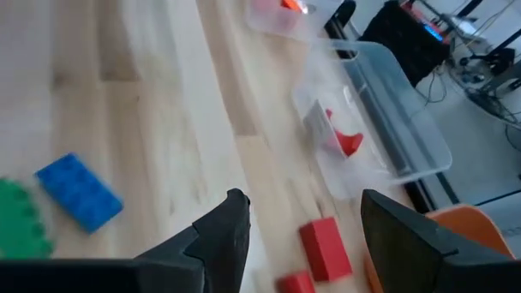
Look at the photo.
**Question:** Taking the red block near (x=320, y=236) as reference, does the blue block near (x=71, y=184) lie to the right or left of it in the picture?
**Answer:** Left

**Question:** State whether the red block near (x=320, y=236) lies to the right or left of the green block near (x=26, y=243) as seen in the image.
**Answer:** Right

**Question:** Avoiding the red block near (x=320, y=236): gripper up or down in frame?
**Answer:** Up

**Question:** Look at the red block near (x=320, y=236). Is the green block near (x=26, y=243) farther from the camera than that, or closer?
**Answer:** Closer

**Question:** To place the red block near (x=320, y=236) at the blue block near (x=71, y=184), would a person move it down or up in the picture?
**Answer:** Up

